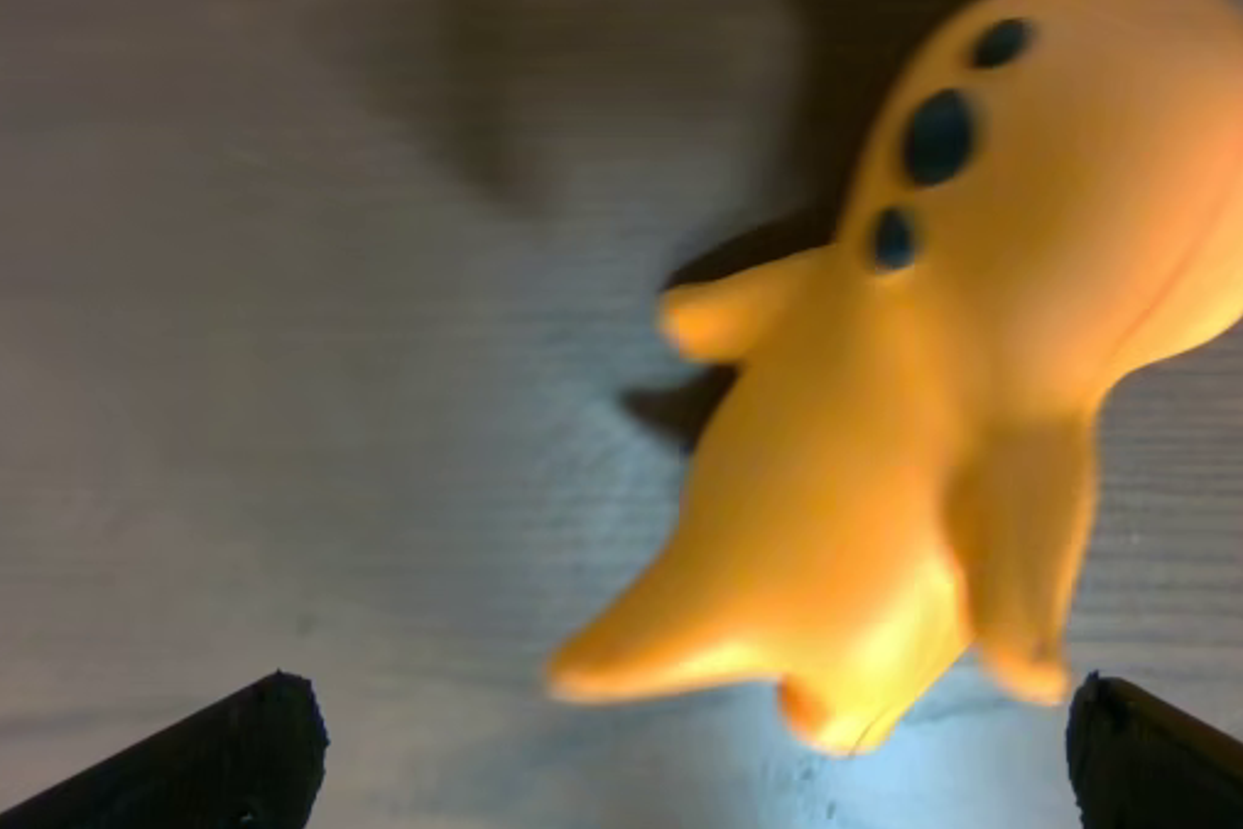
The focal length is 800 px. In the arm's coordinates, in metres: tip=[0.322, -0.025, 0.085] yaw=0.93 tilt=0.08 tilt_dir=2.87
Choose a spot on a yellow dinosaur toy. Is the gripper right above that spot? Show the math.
Yellow dinosaur toy: at (1057, 244)
Going straight down, the gripper lands at: (689, 502)
Gap right in the picture ≈ 0.049 m
Gap up in the picture ≈ 0.051 m
Picture right, in the arm's axes = (cos(yaw), sin(yaw)) = (cos(0.93), sin(0.93)) = (0.598, 0.802)
Picture up, in the arm's axes = (-sin(yaw), cos(yaw)) = (-0.802, 0.598)
Move = gap right × picture right + gap up × picture up = 0.049 × (0.598, 0.802) + 0.051 × (-0.802, 0.598) = (-0.012, 0.070) m
Target = tip + move = (0.322, -0.025) + (-0.012, 0.070) = (0.310, 0.045) m
Distance to move = √((-0.012)² + 0.070²) = 0.071 m
Lined up (within 0.02 m)? 0.071 ≥ 0.02, so no
